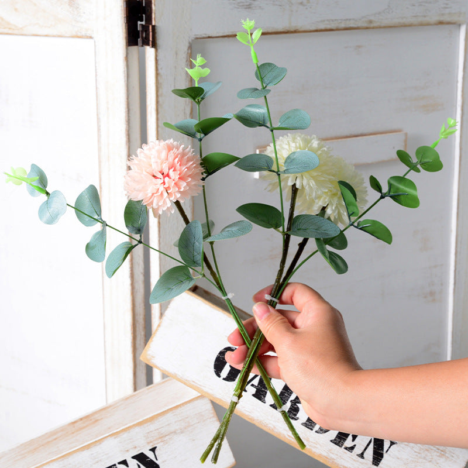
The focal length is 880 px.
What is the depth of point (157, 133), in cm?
82.9
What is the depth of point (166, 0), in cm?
80.7
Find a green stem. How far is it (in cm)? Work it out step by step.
Pixel: (126, 234)
Edge pixels: (66, 204), (199, 272)
Apparent size = sqrt((199 - 66)^2 + (272 - 204)^2) = 149 px
Physical size ≈ 11.7 cm
Distance = focal length * physical size / apparent size = 880 * 11.7 / 149 = 69.1 cm
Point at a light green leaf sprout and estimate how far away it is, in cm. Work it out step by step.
Pixel: (250, 38)
Edge pixels: (247, 19), (255, 64)
Apparent size = sqrt((255 - 247)^2 + (64 - 19)^2) = 46 px
Physical size ≈ 3.5 cm
Distance = focal length * physical size / apparent size = 880 * 3.5 / 46 = 67.0 cm
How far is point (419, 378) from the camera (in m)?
0.672
